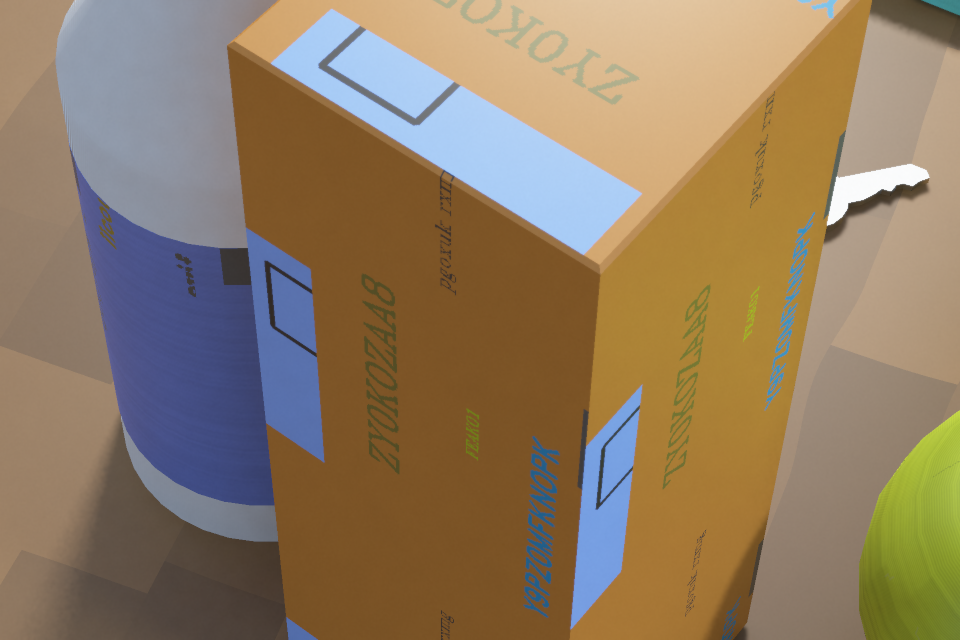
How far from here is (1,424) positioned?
1.834ft

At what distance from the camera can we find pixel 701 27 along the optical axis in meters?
0.366

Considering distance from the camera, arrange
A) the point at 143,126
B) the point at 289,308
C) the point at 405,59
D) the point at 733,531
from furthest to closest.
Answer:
the point at 733,531 → the point at 143,126 → the point at 289,308 → the point at 405,59

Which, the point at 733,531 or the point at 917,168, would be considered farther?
the point at 917,168

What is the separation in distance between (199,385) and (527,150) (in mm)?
162

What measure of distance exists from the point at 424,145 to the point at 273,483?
125 millimetres

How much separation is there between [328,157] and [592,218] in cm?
4.5

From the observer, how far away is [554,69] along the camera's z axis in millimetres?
361

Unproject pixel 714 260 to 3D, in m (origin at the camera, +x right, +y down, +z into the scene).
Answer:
(0.036, -0.009, 0.379)

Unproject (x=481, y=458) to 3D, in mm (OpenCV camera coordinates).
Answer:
(0, 22, 399)

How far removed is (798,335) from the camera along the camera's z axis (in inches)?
17.41

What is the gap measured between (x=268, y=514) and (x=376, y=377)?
5.34 inches

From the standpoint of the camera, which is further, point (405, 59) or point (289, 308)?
point (289, 308)

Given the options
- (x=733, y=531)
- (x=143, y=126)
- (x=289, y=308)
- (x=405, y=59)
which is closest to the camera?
(x=405, y=59)

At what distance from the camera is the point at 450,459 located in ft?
1.334

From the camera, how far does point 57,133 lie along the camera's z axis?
610 mm

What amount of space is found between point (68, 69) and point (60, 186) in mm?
148

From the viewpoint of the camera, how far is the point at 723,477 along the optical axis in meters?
0.451

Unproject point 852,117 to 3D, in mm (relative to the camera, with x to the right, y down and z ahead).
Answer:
(92, -50, 616)

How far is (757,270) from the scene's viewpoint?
0.400m

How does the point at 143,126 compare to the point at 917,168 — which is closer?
the point at 143,126

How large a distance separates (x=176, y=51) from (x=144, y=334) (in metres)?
0.076

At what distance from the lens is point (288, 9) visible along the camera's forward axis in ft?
1.205
